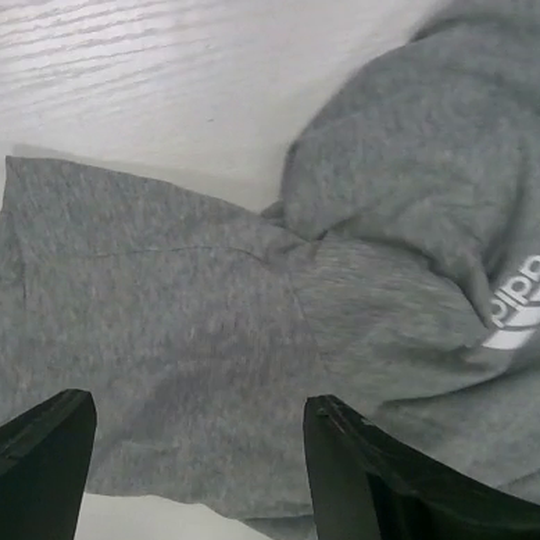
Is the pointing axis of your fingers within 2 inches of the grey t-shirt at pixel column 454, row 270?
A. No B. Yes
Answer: A.
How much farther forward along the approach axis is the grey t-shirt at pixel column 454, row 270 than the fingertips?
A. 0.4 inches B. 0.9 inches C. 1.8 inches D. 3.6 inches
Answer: D.
